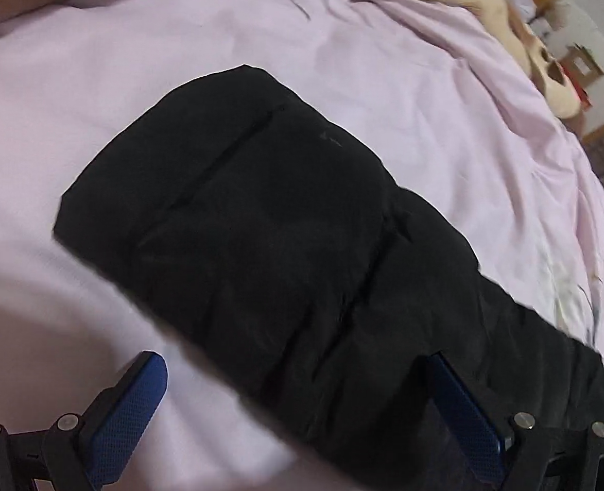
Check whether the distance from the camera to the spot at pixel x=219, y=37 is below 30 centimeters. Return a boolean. True
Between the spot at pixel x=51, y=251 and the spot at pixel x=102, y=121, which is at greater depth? The spot at pixel x=102, y=121
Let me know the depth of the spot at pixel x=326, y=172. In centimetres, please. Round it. 12 centimeters
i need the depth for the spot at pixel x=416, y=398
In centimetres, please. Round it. 10 centimeters
